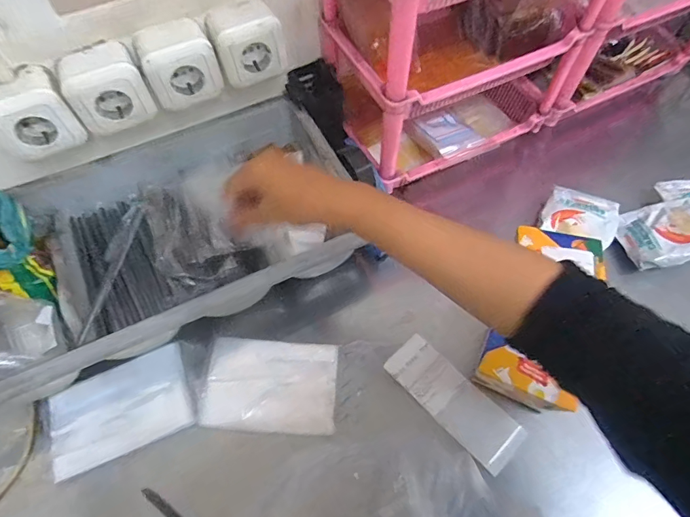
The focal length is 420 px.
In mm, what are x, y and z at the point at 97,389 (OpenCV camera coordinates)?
(-296, 157, 505)

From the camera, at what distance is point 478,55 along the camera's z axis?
596 millimetres

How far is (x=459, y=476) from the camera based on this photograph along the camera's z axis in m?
0.47

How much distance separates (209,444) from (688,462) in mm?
432

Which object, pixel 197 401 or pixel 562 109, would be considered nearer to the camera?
pixel 197 401

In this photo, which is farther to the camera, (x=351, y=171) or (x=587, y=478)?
(x=351, y=171)

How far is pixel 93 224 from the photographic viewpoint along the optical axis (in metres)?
0.57

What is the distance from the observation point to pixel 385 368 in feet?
1.70

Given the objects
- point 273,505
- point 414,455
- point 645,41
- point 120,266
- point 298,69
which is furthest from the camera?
point 645,41

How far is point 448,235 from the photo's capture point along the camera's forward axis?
339 millimetres

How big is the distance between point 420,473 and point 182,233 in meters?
0.39

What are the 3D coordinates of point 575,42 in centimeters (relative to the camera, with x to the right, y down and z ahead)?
(28.9, -27.1, 53.0)

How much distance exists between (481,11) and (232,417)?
59.9cm

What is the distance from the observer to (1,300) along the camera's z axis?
1.564 feet

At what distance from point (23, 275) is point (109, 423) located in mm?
200

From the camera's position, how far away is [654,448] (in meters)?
0.30

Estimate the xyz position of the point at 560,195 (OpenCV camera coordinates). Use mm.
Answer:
(307, -90, 602)

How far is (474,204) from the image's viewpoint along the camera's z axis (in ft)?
2.39

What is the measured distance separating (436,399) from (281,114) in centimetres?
44.2

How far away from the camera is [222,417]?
1.579 feet

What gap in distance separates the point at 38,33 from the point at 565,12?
61.4 centimetres

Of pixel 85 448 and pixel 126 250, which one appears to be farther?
pixel 126 250

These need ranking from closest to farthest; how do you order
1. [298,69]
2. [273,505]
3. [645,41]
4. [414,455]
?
[273,505] < [414,455] < [298,69] < [645,41]
